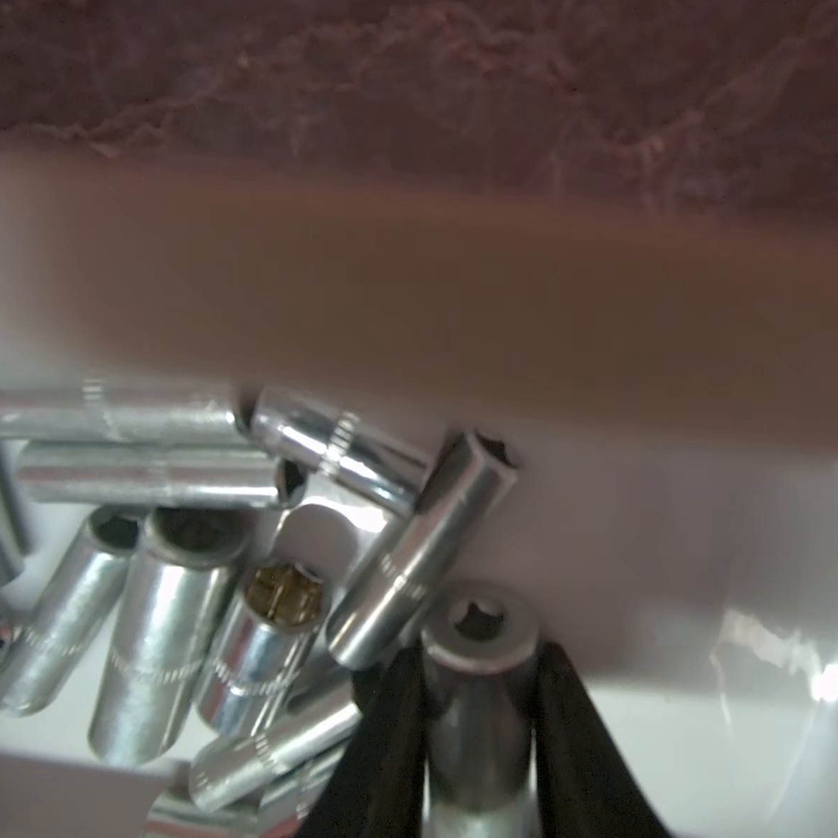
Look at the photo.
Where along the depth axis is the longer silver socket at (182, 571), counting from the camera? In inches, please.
Approximately 3.1 in.
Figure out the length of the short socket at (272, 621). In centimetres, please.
Approximately 3.6 cm.
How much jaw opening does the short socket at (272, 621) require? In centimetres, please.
Approximately 1.7 cm.
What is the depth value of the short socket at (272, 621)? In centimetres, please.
Approximately 9.0 cm.
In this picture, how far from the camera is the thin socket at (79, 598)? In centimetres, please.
Approximately 8.9 cm.
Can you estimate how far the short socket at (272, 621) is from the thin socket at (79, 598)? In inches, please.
Approximately 1.4 in.
